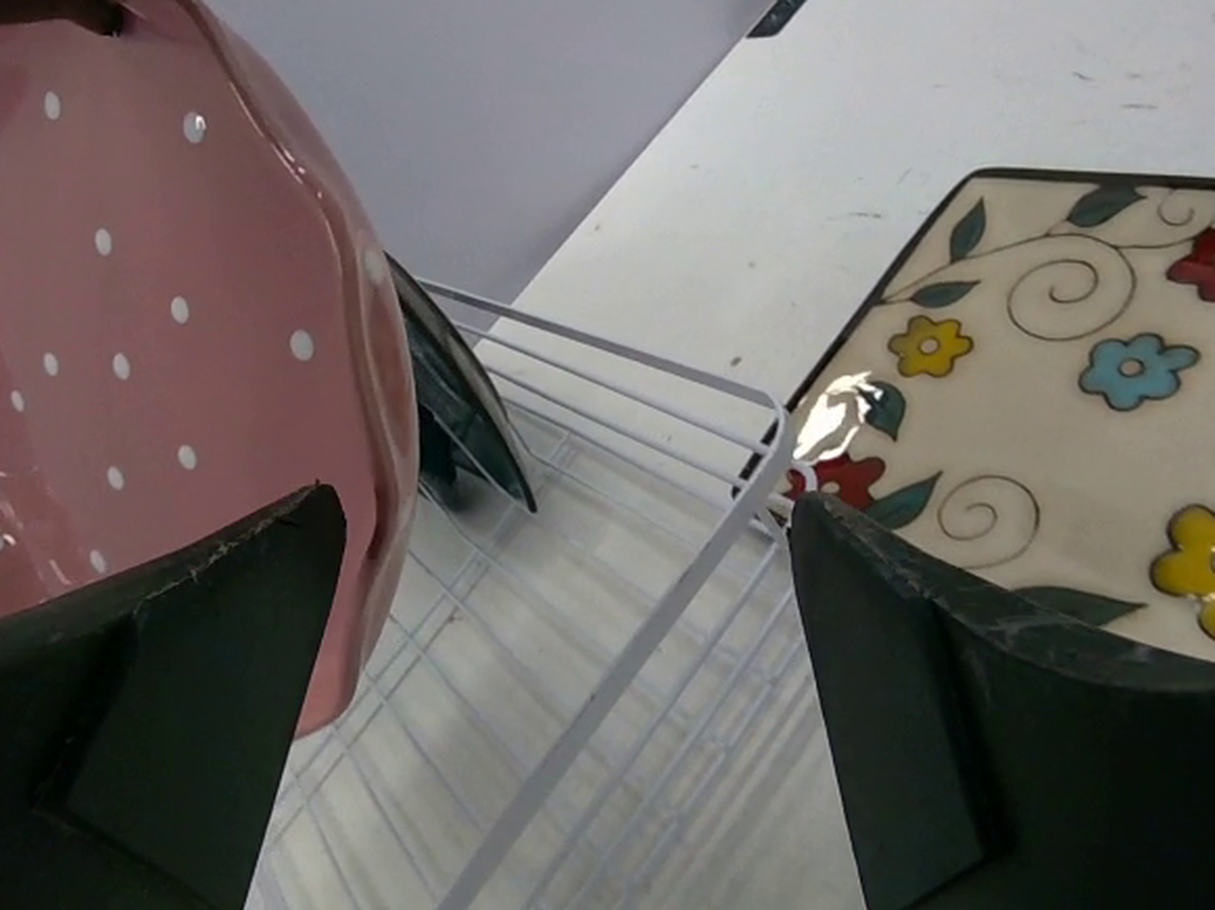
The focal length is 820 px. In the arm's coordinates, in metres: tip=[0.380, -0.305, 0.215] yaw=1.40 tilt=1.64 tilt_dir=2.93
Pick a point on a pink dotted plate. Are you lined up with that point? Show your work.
Pink dotted plate: at (174, 347)
Spot straight below the gripper: (882, 819)
Offset right in the image ≈ -0.081 m
Offset up in the image ≈ 0.049 m
Image right, in the arm's axes = (cos(yaw), sin(yaw)) = (cos(1.40), sin(1.40)) = (0.170, 0.985)
Image up, in the arm's axes = (-sin(yaw), cos(yaw)) = (-0.985, 0.170)
Move = offset right × image right + offset up × image up = -0.081 × (0.170, 0.985) + 0.049 × (-0.985, 0.170) = (-0.062, -0.071) m
Target = tip + move = (0.380, -0.305) + (-0.062, -0.071) = (0.318, -0.376) m
Distance to move = √((-0.062)² + (-0.071)²) = 0.094 m
Lined up (within 0.02 m)? 0.094 ≥ 0.02, so no
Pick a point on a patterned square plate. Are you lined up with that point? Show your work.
Patterned square plate: at (1046, 399)
Spot straight below the gripper: (882, 819)
Offset right in the image ≈ 0.102 m
Offset up in the image ≈ 0.138 m
Image right, in the arm's axes = (cos(yaw), sin(yaw)) = (cos(1.40), sin(1.40)) = (0.170, 0.985)
Image up, in the arm's axes = (-sin(yaw), cos(yaw)) = (-0.985, 0.170)
Move = offset right × image right + offset up × image up = 0.102 × (0.170, 0.985) + 0.138 × (-0.985, 0.170) = (-0.119, 0.124) m
Target = tip + move = (0.380, -0.305) + (-0.119, 0.124) = (0.261, -0.181) m
Distance to move = √((-0.119)² + 0.124²) = 0.172 m
Lined up (within 0.02 m)? 0.172 ≥ 0.02, so no
